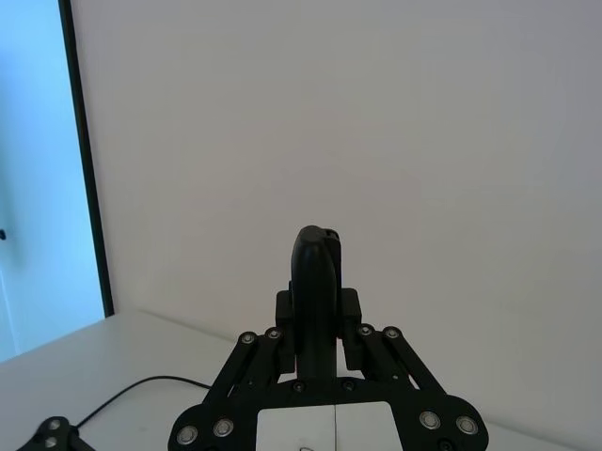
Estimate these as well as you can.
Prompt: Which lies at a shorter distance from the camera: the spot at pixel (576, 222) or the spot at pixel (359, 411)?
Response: The nearer one is the spot at pixel (359, 411).

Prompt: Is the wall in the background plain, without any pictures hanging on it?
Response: Yes, the wall is plain and bare.

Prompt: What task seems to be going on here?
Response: No clear task is under way; the black gripper is just held over a mostly empty white surface.

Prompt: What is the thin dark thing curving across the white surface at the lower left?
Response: A black cable

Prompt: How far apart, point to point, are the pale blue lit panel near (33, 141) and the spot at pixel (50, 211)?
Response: They're about 188 mm apart.

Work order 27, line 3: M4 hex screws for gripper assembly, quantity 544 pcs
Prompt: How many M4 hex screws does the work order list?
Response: 544 pcs

